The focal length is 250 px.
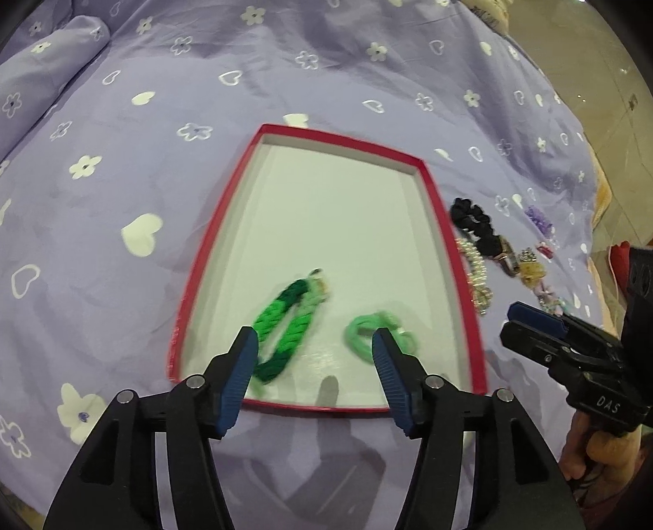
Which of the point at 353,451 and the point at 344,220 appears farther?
the point at 344,220

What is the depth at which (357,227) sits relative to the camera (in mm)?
240

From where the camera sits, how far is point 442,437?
52 mm

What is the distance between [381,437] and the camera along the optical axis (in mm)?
128

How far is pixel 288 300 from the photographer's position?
0.560ft

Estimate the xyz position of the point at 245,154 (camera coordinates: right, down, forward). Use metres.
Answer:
(-0.079, -0.109, 0.226)

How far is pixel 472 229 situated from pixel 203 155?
1.068 ft

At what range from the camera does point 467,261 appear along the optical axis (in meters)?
0.265

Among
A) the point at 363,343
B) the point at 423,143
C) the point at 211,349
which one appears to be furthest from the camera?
the point at 423,143

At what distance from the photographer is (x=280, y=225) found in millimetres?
220

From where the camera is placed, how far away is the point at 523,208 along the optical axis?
0.433 meters

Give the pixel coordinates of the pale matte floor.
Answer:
(565,40)

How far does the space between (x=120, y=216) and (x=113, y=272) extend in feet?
0.187

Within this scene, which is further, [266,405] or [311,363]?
[311,363]

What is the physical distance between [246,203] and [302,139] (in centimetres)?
12.5

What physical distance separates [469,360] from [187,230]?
25.1 cm

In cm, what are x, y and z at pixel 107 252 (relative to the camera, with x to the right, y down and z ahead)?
(-17.4, -1.1, 14.7)

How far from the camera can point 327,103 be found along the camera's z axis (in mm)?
343
